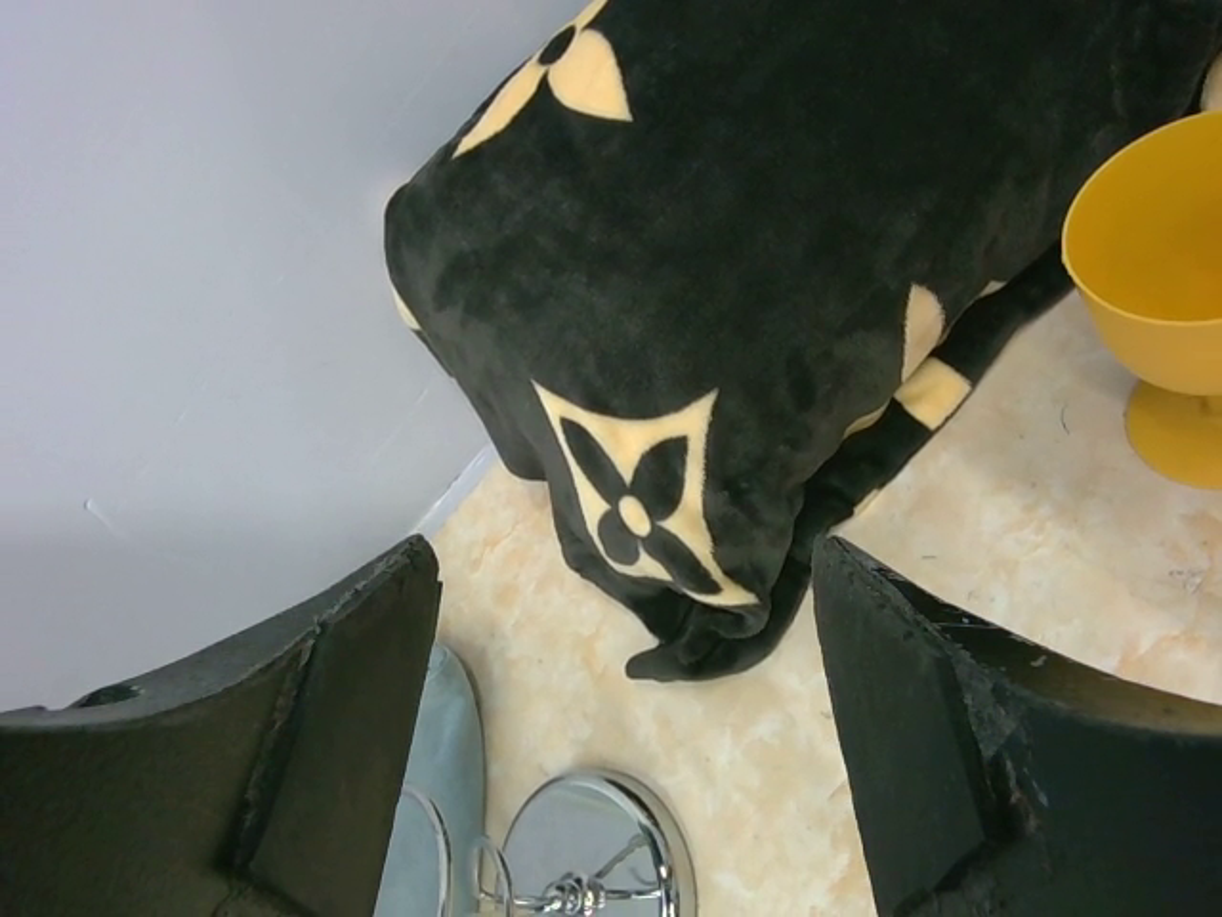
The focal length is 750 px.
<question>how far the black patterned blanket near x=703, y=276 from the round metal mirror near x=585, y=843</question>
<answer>35.2 centimetres.</answer>
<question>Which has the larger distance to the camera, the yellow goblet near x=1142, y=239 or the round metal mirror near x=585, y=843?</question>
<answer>The round metal mirror.</answer>
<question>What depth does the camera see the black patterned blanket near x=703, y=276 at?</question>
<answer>36.2 centimetres.</answer>
